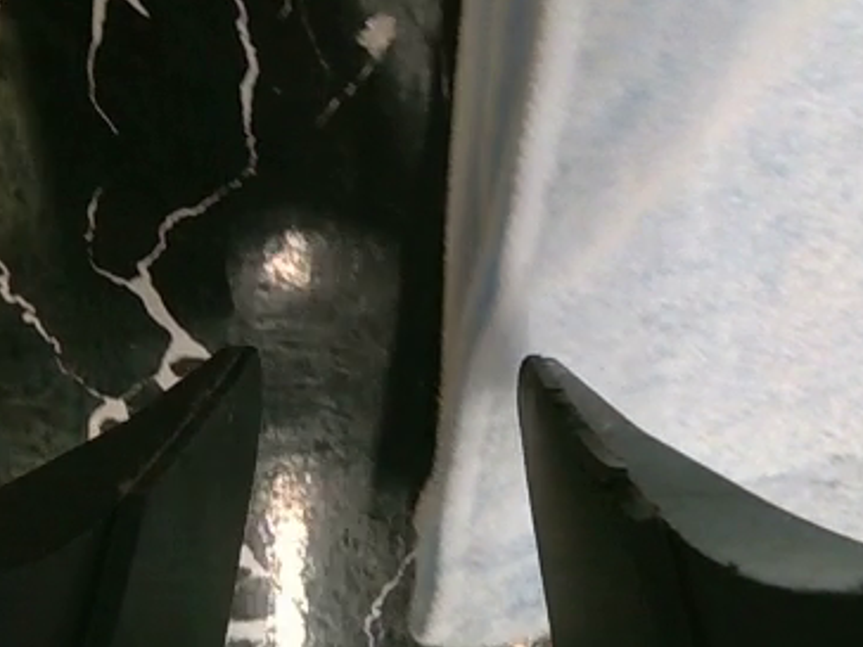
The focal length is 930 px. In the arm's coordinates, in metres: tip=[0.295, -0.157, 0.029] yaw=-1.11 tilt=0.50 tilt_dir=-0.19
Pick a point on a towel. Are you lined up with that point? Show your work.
Towel: pixel (804, 145)
Going straight down, the gripper lands at: (352, 317)
Error right in the picture ≈ 0.078 m
Error up in the picture ≈ 0.031 m
Picture right, in the arm's axes = (cos(yaw), sin(yaw)) = (cos(-1.11), sin(-1.11)) = (0.445, -0.896)
Picture up, in the arm's axes = (-sin(yaw), cos(yaw)) = (0.896, 0.445)
Move = error right × picture right + error up × picture up = 0.078 × (0.445, -0.896) + 0.031 × (0.896, 0.445) = (0.062, -0.056) m
New position = tip + move = (0.295, -0.157) + (0.062, -0.056) = (0.357, -0.213) m
Length of the move = √(0.062² + (-0.056)²) = 0.084 m
Lined up (within 0.02 m)? 0.084 ≥ 0.02, so no
